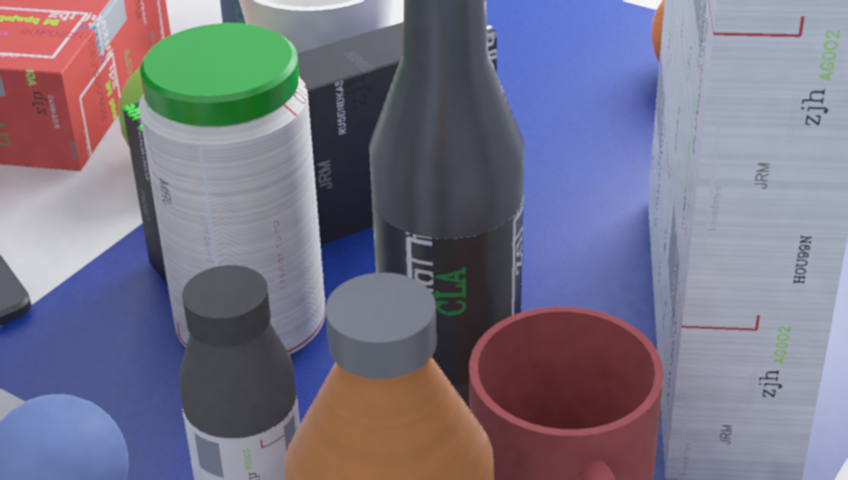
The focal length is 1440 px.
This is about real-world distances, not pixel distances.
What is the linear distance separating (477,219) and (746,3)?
0.437 feet

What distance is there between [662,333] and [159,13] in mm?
416

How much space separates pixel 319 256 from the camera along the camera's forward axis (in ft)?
2.17

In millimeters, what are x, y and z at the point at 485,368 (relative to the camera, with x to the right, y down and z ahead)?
(23, 48, 535)

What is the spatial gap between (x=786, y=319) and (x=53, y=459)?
283 mm

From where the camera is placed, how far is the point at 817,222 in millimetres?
516

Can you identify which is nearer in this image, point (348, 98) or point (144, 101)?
point (144, 101)

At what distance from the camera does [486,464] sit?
419 millimetres

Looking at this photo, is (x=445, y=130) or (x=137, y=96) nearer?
(x=445, y=130)

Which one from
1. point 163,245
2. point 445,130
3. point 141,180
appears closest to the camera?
point 445,130

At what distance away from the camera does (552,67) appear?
0.88 metres

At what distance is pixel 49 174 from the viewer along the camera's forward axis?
2.617ft

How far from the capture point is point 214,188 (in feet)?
1.96

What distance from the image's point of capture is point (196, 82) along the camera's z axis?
1.921 ft

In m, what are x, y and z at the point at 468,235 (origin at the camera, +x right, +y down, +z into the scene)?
(0.017, -0.002, 0.547)

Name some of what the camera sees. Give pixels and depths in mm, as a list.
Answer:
- jar [234, 167]: 592 mm

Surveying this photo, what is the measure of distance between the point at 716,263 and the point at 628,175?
0.836 ft

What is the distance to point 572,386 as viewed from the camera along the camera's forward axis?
563 mm
